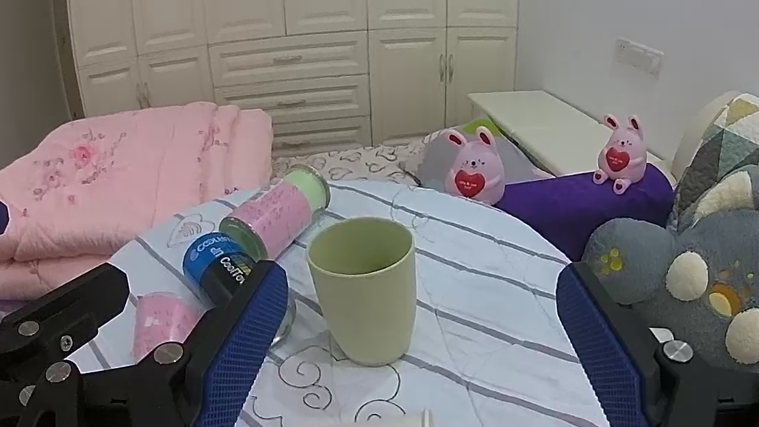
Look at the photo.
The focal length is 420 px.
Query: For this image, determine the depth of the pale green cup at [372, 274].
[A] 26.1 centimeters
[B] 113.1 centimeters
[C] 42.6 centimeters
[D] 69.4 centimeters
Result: [A]
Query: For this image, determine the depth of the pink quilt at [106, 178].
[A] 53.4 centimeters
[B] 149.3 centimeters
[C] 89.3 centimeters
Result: [C]
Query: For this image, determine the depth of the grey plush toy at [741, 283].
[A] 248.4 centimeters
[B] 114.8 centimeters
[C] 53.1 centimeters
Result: [C]
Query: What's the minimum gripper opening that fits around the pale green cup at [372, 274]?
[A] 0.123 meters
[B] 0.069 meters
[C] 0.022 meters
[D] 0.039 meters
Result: [B]
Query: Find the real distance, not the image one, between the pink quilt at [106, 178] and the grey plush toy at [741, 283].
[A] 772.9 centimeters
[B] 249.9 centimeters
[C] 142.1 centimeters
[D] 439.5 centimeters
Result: [C]
